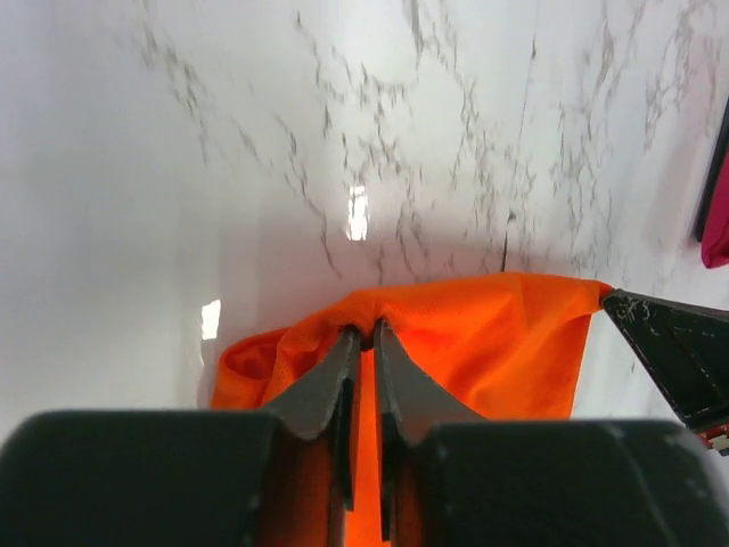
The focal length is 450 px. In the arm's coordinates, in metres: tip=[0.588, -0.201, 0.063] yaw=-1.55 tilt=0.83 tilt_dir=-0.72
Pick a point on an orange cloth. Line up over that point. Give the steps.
Orange cloth: pixel (499, 339)
Going straight down, the gripper lands at: (304, 295)
Gap right in the image: about 0.102 m
Gap up in the image: about -0.041 m
Image right, in the arm's axes = (cos(yaw), sin(yaw)) = (cos(-1.55), sin(-1.55)) = (0.021, -1.000)
Image up, in the arm's axes = (-sin(yaw), cos(yaw)) = (1.000, 0.021)
Move = gap right * image right + gap up * image up = 0.102 * (0.021, -1.000) + (-0.041) * (1.000, 0.021) = (-0.039, -0.103) m
Target = tip + move = (0.588, -0.201) + (-0.039, -0.103) = (0.549, -0.304) m
Distance to move = sqrt((-0.039)^2 + (-0.103)^2) = 0.110 m
Lined up already (within 0.02 m)? 0.110 >= 0.02, so no
